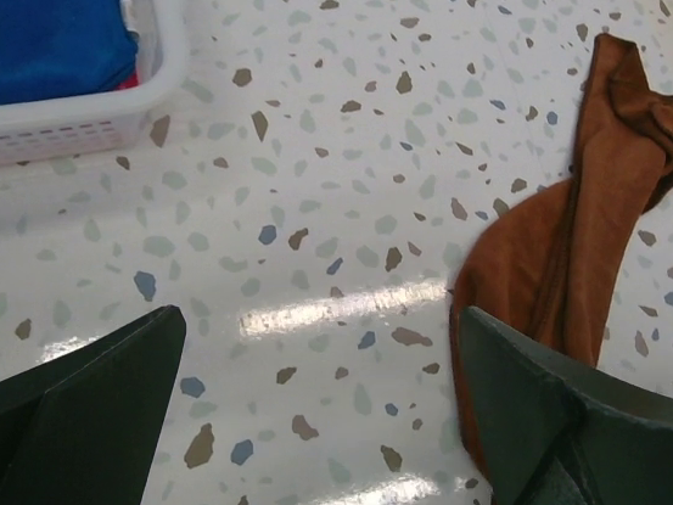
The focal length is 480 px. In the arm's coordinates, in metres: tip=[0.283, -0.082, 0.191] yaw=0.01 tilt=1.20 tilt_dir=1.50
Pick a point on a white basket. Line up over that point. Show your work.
White basket: at (157, 7)
Going straight down, the gripper lands at: (270, 366)
Gap right in the picture ≈ -0.082 m
Gap up in the picture ≈ 0.185 m
Picture right, in the arm's axes = (cos(yaw), sin(yaw)) = (cos(0.01), sin(0.01)) = (1.000, 0.010)
Picture up, in the arm's axes = (-sin(yaw), cos(yaw)) = (-0.010, 1.000)
Move = gap right × picture right + gap up × picture up = -0.082 × (1.000, 0.010) + 0.185 × (-0.010, 1.000) = (-0.084, 0.184) m
Target = tip + move = (0.283, -0.082) + (-0.084, 0.184) = (0.199, 0.102) m
Length of the move = √((-0.084)² + 0.184²) = 0.202 m
Already lined up (within 0.02 m)? 0.202 ≥ 0.02, so no
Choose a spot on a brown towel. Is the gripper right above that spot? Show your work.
Brown towel: at (540, 270)
Going straight down, the gripper lands at: (270, 366)
Gap right in the picture ≈ 0.213 m
Gap up in the picture ≈ 0.079 m
Picture right, in the arm's axes = (cos(yaw), sin(yaw)) = (cos(0.01), sin(0.01)) = (1.000, 0.010)
Picture up, in the arm's axes = (-sin(yaw), cos(yaw)) = (-0.010, 1.000)
Move = gap right × picture right + gap up × picture up = 0.213 × (1.000, 0.010) + 0.079 × (-0.010, 1.000) = (0.212, 0.081) m
Target = tip + move = (0.283, -0.082) + (0.212, 0.081) = (0.495, -0.001) m
Length of the move = √(0.212² + 0.081²) = 0.227 m
Lined up (within 0.02 m)? 0.227 ≥ 0.02, so no
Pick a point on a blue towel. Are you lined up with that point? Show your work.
Blue towel: at (35, 23)
Going straight down, the gripper lands at: (270, 366)
Gap right in the picture ≈ -0.172 m
Gap up in the picture ≈ 0.214 m
Picture right, in the arm's axes = (cos(yaw), sin(yaw)) = (cos(0.01), sin(0.01)) = (1.000, 0.010)
Picture up, in the arm's axes = (-sin(yaw), cos(yaw)) = (-0.010, 1.000)
Move = gap right × picture right + gap up × picture up = -0.172 × (1.000, 0.010) + 0.214 × (-0.010, 1.000) = (-0.174, 0.212) m
Target = tip + move = (0.283, -0.082) + (-0.174, 0.212) = (0.109, 0.130) m
Length of the move = √((-0.174)² + 0.212²) = 0.274 m
Lined up (within 0.02 m)? 0.274 ≥ 0.02, so no
